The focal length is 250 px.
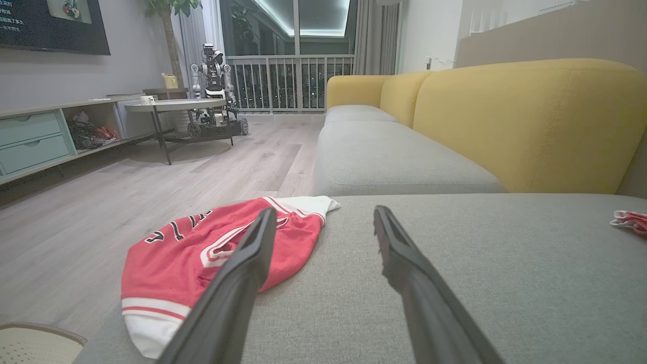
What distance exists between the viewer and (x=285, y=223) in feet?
1.204

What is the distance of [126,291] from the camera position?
0.263 m

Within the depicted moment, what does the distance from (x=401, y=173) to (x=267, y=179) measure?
3.735 feet

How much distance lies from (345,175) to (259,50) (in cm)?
389.8

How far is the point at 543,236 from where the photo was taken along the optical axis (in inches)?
14.47

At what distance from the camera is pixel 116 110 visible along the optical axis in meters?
1.995

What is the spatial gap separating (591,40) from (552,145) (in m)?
0.508

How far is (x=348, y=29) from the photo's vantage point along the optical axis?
3579 mm

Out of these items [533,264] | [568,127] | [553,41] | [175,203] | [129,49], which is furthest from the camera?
[129,49]

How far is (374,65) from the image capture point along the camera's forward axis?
139.44 inches

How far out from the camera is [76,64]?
1926 millimetres

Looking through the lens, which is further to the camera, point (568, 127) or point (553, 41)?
point (553, 41)

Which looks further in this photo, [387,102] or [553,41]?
[387,102]

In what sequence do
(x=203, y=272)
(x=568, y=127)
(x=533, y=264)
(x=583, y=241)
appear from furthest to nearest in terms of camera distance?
(x=568, y=127) > (x=583, y=241) > (x=533, y=264) > (x=203, y=272)

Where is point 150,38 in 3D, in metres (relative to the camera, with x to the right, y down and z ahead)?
(-2.029, -1.816, 2.798)

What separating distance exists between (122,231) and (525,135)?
1610 mm

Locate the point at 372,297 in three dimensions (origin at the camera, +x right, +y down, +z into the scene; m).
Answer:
(0.056, 0.119, 0.279)

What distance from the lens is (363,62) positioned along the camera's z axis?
3.533 metres

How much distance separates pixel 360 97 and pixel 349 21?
153.9 centimetres

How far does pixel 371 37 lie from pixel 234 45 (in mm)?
2103

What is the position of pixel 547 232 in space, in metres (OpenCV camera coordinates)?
(0.356, 0.062, 0.380)

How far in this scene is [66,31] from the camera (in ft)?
5.823

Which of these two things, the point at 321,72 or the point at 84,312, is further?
the point at 321,72
